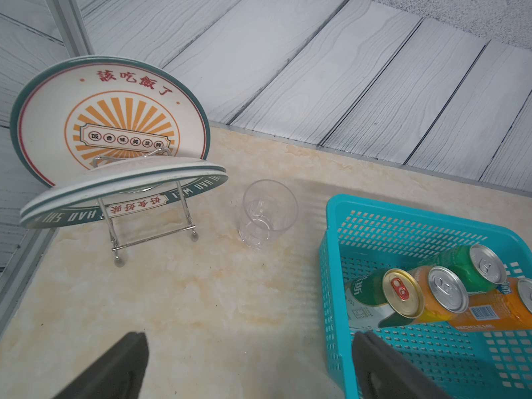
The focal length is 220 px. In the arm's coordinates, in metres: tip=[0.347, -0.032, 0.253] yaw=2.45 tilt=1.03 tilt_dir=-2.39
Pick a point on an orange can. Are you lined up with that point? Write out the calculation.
Orange can: pixel (496, 308)
Where the gripper would land if lowered vertically: (206, 350)
Gap right in the picture ≈ 0.387 m
Gap up in the picture ≈ 0.045 m
Picture right, in the arm's axes = (cos(yaw), sin(yaw)) = (cos(2.45), sin(2.45)) = (-0.770, 0.638)
Picture up, in the arm's axes = (-sin(yaw), cos(yaw)) = (-0.638, -0.770)
Move = gap right × picture right + gap up × picture up = 0.387 × (-0.770, 0.638) + 0.045 × (-0.638, -0.770) = (-0.327, 0.212) m
Goal = tip + move = (0.347, -0.032) + (-0.327, 0.212) = (0.020, 0.180) m
Distance to move = √((-0.327)² + 0.212²) = 0.390 m
Lined up (within 0.02 m)? 0.390 ≥ 0.02, so no
